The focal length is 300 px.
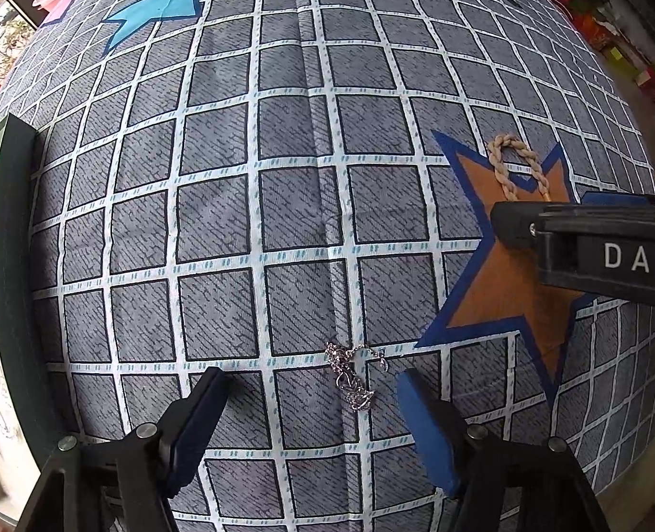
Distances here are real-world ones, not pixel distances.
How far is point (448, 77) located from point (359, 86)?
61 mm

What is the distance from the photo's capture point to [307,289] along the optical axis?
0.122 metres

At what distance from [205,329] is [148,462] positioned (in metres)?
0.070

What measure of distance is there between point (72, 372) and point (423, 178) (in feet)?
0.691

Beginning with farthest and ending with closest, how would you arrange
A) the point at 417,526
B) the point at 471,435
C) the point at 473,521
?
the point at 417,526
the point at 471,435
the point at 473,521

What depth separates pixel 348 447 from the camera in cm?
11.4

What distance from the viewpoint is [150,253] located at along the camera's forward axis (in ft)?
0.391

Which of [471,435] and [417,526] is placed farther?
[417,526]

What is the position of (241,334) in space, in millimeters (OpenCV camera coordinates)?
(-36, 28, 117)

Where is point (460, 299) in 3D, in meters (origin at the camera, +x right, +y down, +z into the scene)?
(0.061, 0.014, 0.125)

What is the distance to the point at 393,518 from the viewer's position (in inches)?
4.30

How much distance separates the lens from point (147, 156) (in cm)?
12.6

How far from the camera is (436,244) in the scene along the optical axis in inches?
5.05

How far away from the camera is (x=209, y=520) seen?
0.337 feet

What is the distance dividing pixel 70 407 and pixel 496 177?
26.9 cm

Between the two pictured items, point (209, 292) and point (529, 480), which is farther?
point (209, 292)

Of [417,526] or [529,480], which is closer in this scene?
[529,480]

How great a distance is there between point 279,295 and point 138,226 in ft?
0.255

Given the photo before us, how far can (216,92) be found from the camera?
0.437ft

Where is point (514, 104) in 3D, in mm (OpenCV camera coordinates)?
(124, -110, 146)

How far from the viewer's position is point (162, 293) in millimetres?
118

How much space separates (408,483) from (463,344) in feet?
0.245

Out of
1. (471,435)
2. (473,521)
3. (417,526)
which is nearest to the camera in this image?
(473,521)
